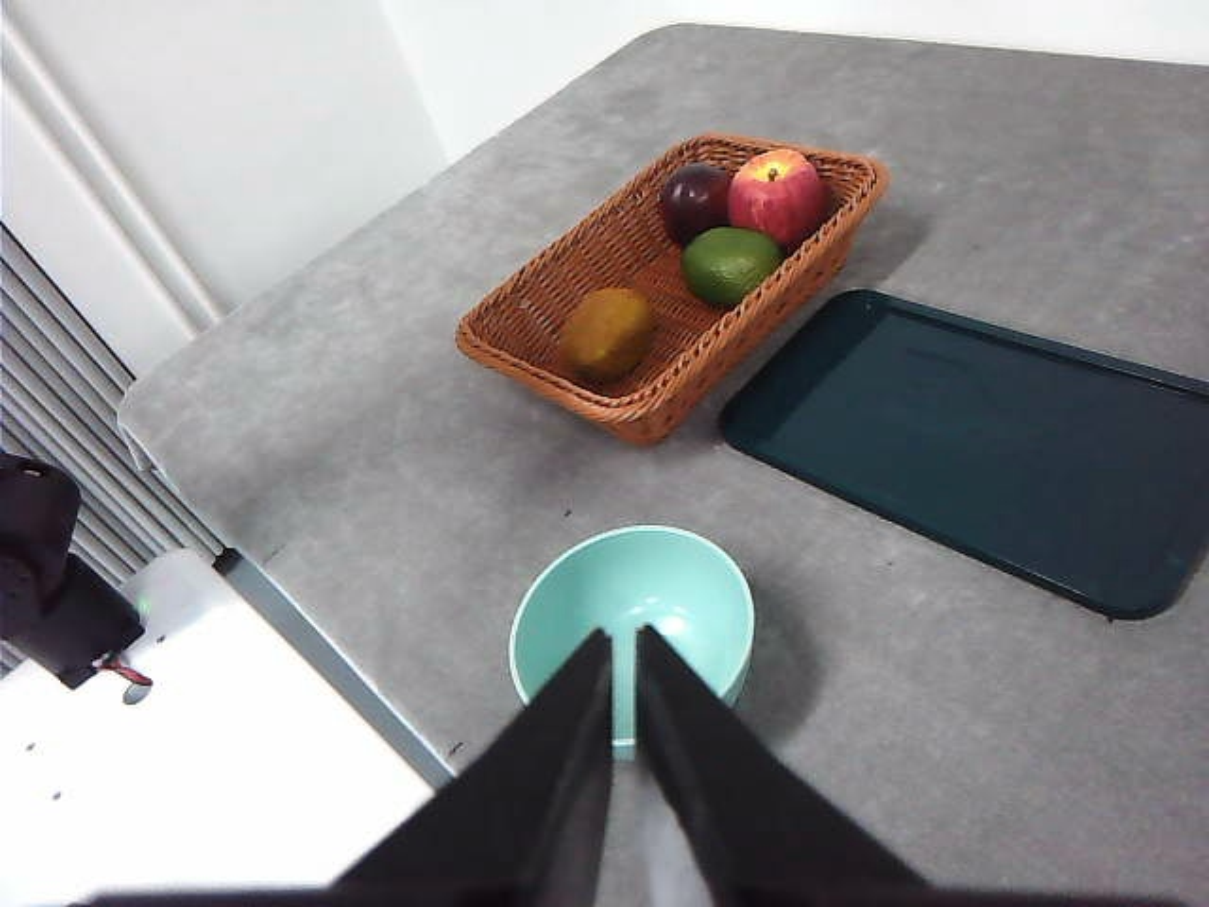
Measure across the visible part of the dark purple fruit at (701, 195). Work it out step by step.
Physical size ≈ 5.5 cm
Edges: (664, 214), (731, 182)
Size in pixels = √((731 - 664)² + (214 - 182)²) = 74 px
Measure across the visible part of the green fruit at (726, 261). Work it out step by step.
Physical size ≈ 6.2 cm
Edges: (692, 292), (760, 232)
Size in pixels = √((760 - 692)² + (292 - 232)²) = 91 px
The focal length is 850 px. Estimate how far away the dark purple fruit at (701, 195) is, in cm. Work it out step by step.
Depth = focal length · physical size / size in pixels = 850 · 5.5 / 74 = 63.2 cm
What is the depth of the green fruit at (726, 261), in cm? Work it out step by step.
Depth = focal length · physical size / size in pixels = 850 · 6.2 / 91 = 57.9 cm
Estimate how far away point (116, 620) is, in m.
0.545
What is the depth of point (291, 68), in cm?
138.6
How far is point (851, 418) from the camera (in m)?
0.527
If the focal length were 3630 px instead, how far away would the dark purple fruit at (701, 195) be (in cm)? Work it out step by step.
Depth = focal length · physical size / size in pixels = 3630 · 5.5 / 74 = 269.8 cm
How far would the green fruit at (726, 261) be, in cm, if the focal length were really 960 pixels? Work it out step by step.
Depth = focal length · physical size / size in pixels = 960 · 6.2 / 91 = 65.4 cm
